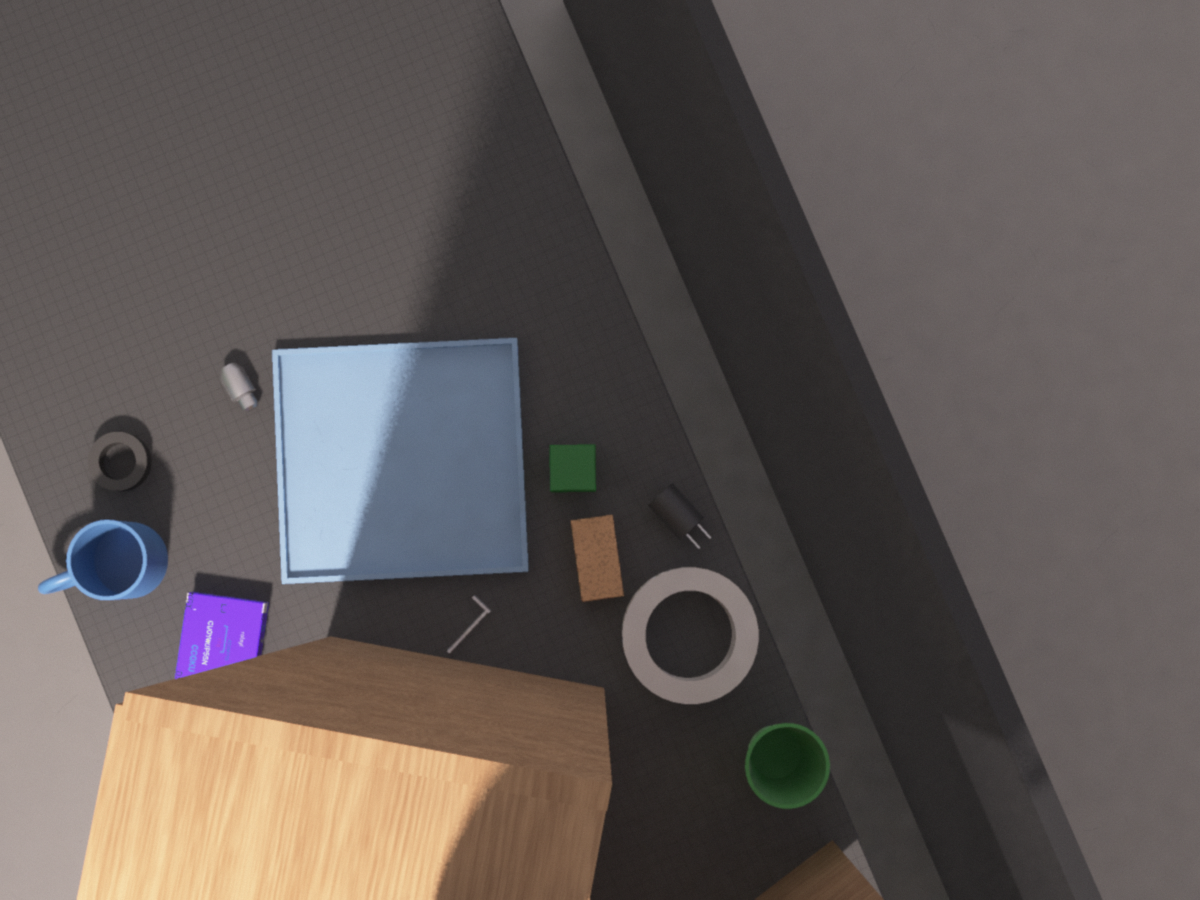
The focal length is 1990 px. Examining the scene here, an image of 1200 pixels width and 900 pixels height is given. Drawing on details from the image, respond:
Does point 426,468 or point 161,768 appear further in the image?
point 426,468

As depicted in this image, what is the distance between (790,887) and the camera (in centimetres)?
164.6

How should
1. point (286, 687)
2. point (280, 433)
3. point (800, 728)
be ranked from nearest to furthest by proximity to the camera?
point (286, 687), point (800, 728), point (280, 433)

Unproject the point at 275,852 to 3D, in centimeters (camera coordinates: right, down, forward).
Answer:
(-15.6, 19.4, 96.1)

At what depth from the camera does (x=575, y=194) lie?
5.700ft

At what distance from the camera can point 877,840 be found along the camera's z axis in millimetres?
2538

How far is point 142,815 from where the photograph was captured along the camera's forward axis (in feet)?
3.155

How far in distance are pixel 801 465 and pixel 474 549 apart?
0.559 m

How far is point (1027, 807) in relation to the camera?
1.635 m

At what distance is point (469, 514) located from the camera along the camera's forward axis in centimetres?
171.8

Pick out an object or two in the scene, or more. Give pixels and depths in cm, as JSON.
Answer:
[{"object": "mug", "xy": [112, 561], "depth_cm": 171.4}, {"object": "block", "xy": [572, 468], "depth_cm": 168.5}]

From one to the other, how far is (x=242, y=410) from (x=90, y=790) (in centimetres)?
101.0

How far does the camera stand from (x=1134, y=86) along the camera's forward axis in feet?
8.513

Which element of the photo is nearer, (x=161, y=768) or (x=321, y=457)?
(x=161, y=768)

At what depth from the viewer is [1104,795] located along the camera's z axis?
2542mm

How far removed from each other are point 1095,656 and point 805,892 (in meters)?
1.074

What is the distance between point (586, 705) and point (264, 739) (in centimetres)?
52.3

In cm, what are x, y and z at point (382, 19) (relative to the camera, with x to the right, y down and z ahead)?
(-19.1, -37.7, 174.6)
